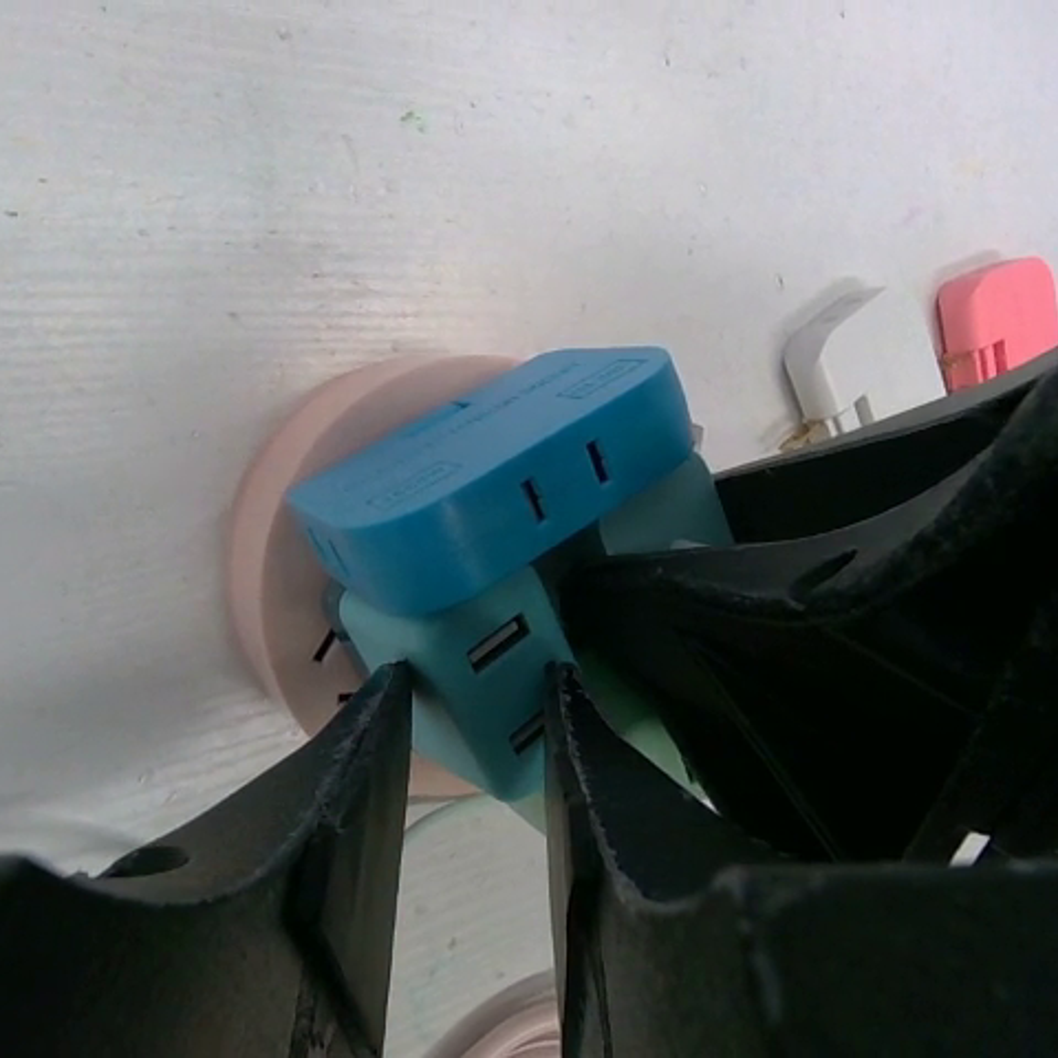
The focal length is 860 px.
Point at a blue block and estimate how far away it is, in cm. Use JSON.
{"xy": [450, 505], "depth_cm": 12.1}
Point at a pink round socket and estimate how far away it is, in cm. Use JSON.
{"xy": [278, 583], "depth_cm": 18.4}
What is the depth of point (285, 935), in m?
0.062
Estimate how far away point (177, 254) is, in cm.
17.9
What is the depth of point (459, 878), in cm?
23.0
